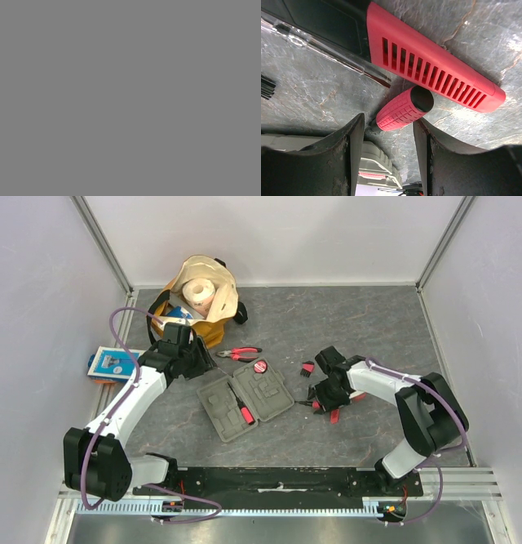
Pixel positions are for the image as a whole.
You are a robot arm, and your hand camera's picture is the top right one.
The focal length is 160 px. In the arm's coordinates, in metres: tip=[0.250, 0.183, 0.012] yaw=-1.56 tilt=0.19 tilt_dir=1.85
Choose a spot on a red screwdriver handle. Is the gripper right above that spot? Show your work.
Red screwdriver handle: pixel (401, 110)
Going straight down, the gripper lands at: (388, 117)
Error right in the picture ~ 0.012 m
Error up in the picture ~ 0.039 m
Picture right, in the arm's axes = (cos(yaw), sin(yaw)) = (cos(-1.56), sin(-1.56)) = (0.011, -1.000)
Picture up, in the arm's axes = (-sin(yaw), cos(yaw)) = (1.000, 0.011)
Move = error right * picture right + error up * picture up = 0.012 * (0.011, -1.000) + 0.039 * (1.000, 0.011) = (0.039, -0.012) m
Target = tip + move = (0.250, 0.183) + (0.039, -0.012) = (0.289, 0.171) m
Length of the move = sqrt(0.039**2 + (-0.012)**2) = 0.041 m
Lined up (within 0.02 m)? 0.041 >= 0.02, so no
